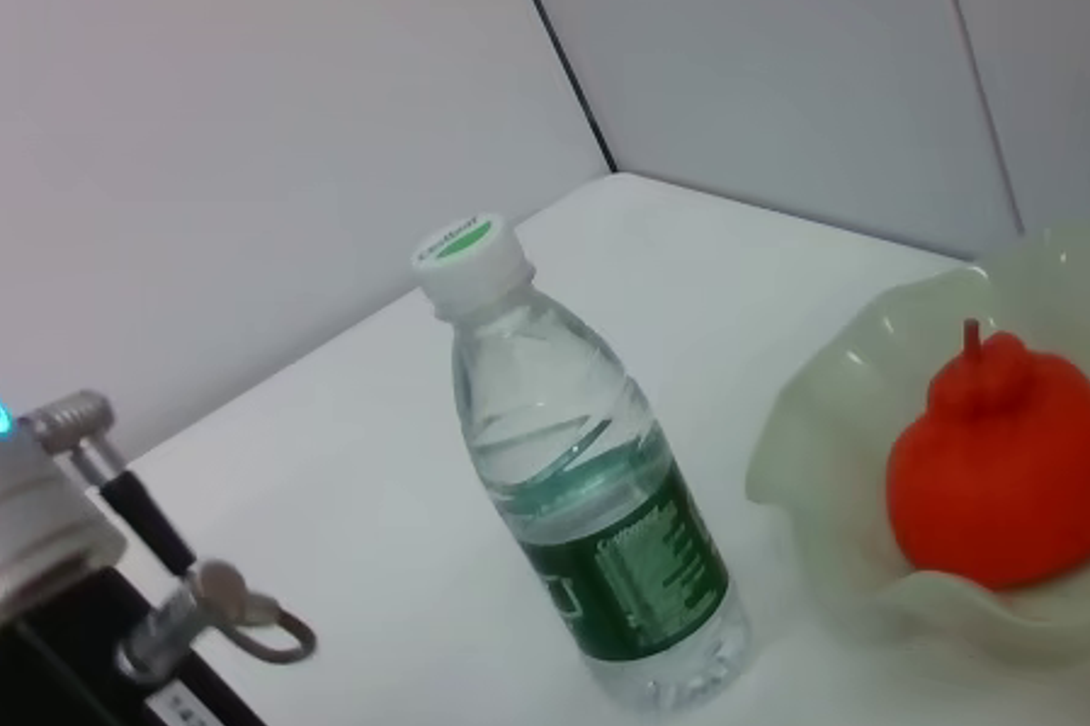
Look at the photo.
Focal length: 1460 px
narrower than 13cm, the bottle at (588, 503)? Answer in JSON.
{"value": true}
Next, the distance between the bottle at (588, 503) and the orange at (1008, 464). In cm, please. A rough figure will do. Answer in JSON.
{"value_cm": 13}
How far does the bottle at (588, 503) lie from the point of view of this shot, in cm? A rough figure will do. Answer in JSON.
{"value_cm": 46}
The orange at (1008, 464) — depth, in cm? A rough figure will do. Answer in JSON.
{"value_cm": 47}
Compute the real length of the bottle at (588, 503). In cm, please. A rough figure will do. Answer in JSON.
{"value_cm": 18}
